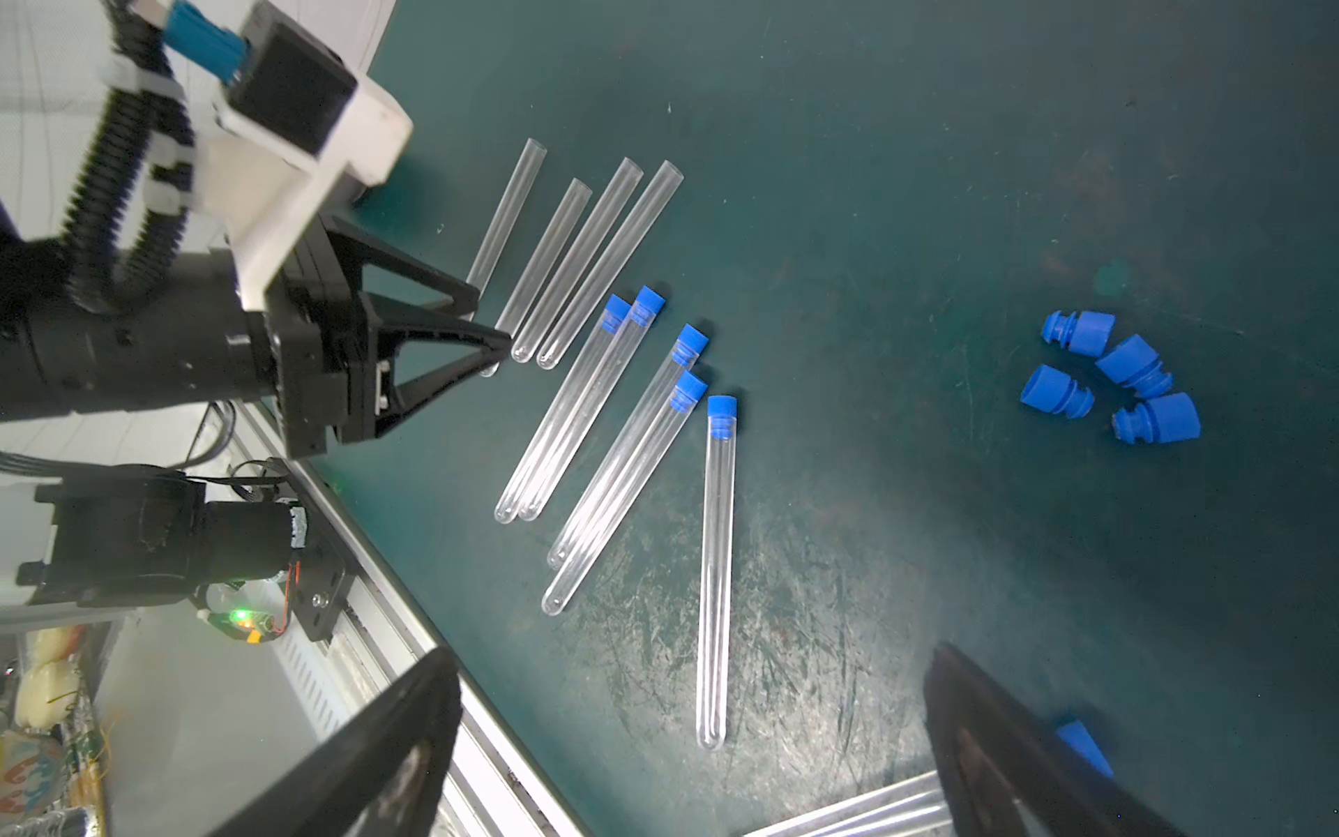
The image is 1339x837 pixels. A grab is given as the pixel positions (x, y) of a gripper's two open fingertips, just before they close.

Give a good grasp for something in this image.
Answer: [[1035, 290], [1214, 474]]

